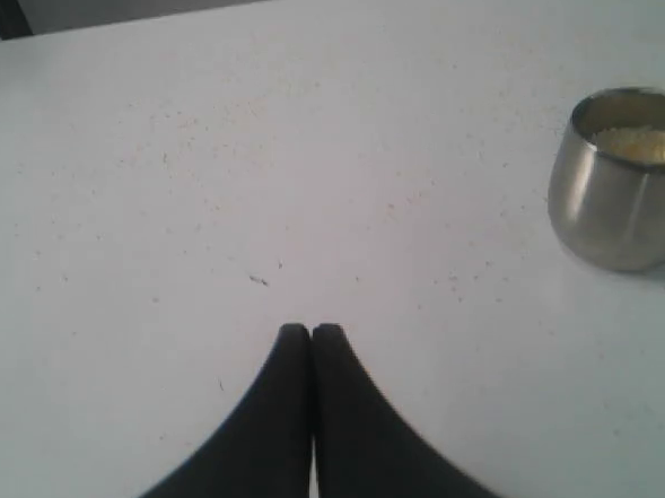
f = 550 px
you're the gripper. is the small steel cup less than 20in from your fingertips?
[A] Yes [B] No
[A] Yes
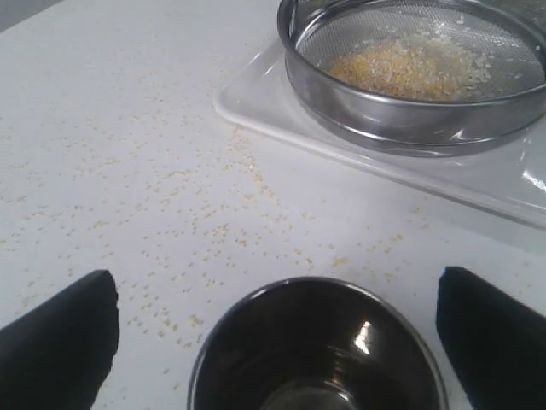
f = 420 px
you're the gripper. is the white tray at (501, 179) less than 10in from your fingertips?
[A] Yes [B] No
[A] Yes
